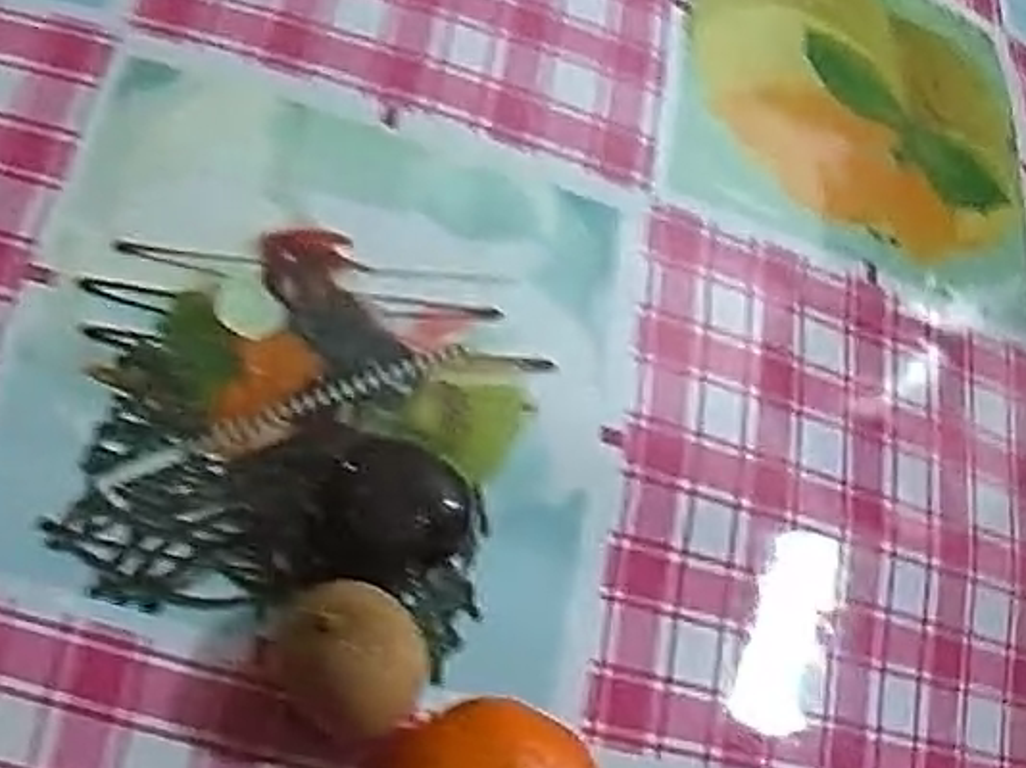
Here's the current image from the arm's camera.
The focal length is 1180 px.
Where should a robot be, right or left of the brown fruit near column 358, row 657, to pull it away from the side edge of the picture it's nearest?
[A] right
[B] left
[A]
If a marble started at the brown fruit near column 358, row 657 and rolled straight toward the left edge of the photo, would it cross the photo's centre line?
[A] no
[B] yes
[A]
